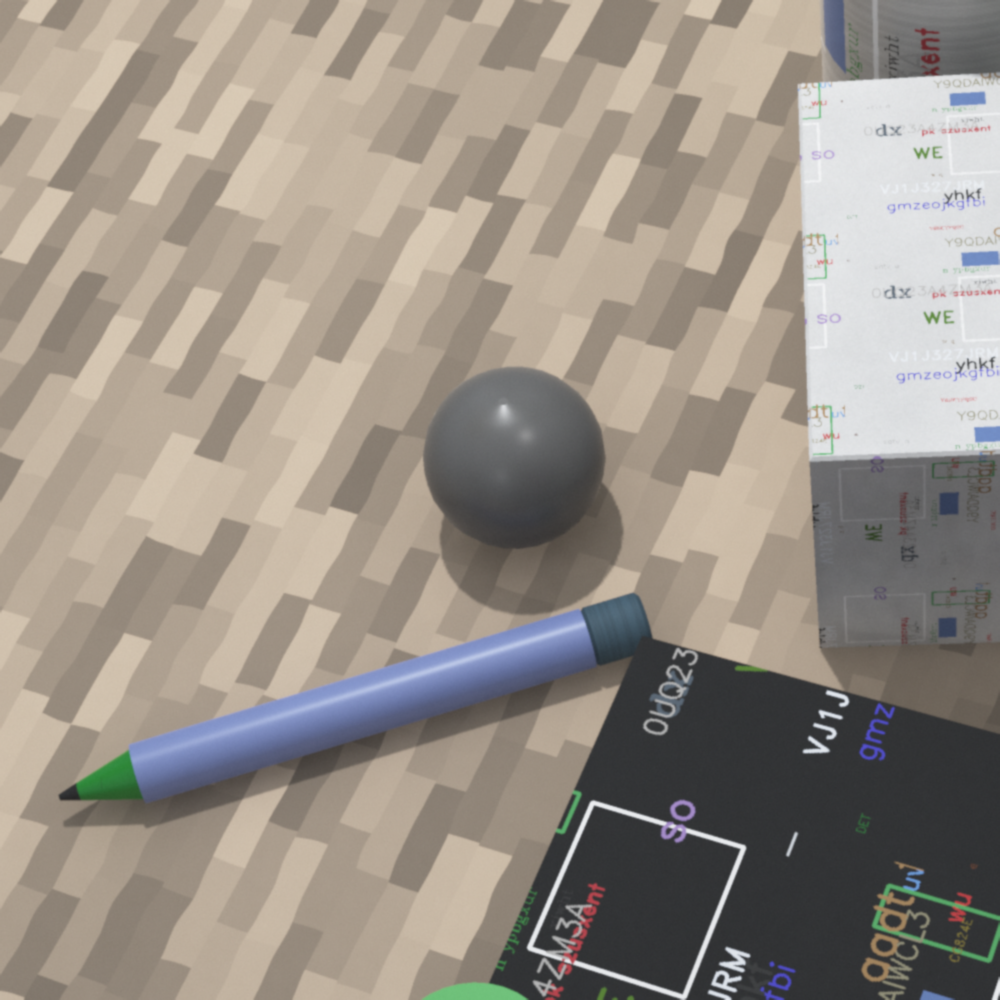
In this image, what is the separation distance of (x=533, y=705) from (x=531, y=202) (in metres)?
0.164

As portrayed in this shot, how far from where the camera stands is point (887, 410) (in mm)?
619

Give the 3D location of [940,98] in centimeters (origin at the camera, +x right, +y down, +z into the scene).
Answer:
(10.6, -9.7, 67.2)

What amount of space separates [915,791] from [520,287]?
20.0 cm

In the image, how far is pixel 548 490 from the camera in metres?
0.673

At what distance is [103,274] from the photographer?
776 mm

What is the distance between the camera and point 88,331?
2.509 feet

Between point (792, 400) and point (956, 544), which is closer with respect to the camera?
point (956, 544)

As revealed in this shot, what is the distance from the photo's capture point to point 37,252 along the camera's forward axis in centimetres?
78.4

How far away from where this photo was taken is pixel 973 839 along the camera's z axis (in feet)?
2.015

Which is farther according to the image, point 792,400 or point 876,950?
point 792,400

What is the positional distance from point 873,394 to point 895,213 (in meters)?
0.054

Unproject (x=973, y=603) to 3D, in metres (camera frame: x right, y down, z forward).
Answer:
(0.112, 0.024, 0.657)

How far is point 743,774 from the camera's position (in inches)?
24.84

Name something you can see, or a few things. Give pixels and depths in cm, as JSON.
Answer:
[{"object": "marker", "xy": [370, 703], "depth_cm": 66.6}]

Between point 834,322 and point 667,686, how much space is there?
0.093 meters

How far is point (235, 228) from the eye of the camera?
0.781 metres

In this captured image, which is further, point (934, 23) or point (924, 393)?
point (934, 23)
